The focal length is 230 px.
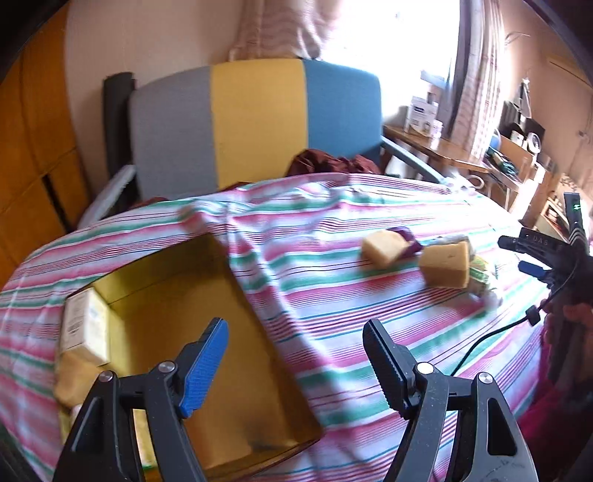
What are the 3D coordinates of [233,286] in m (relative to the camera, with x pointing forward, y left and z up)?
(0.299, 0.083, -0.036)

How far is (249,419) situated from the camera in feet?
0.599

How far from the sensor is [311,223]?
1.297 feet

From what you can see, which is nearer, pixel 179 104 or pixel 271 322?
pixel 271 322

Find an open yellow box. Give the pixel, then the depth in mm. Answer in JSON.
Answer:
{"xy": [178, 326], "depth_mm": 251}

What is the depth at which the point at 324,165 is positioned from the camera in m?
0.651

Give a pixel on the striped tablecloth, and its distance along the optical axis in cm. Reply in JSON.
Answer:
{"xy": [333, 315], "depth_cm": 27.1}

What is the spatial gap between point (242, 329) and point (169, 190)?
849mm

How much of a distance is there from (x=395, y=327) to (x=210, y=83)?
985 mm

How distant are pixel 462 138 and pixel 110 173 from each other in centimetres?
213.6

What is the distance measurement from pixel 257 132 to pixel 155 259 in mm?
729

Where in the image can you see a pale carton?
[86,326]

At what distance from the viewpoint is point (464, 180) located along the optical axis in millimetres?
902

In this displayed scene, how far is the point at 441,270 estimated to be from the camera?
0.270 metres

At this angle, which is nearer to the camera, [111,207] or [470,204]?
[470,204]

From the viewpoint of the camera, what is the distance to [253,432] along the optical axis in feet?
0.567

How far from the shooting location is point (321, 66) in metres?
0.699

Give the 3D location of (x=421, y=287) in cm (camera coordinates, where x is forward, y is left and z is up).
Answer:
(31.1, -19.6, -4.3)

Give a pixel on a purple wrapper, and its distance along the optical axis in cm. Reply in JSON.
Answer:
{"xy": [409, 237], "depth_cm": 34.6}

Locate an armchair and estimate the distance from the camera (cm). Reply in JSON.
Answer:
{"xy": [256, 122], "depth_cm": 77.4}

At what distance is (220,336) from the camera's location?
0.332 feet

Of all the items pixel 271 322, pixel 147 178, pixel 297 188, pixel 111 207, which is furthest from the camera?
pixel 147 178
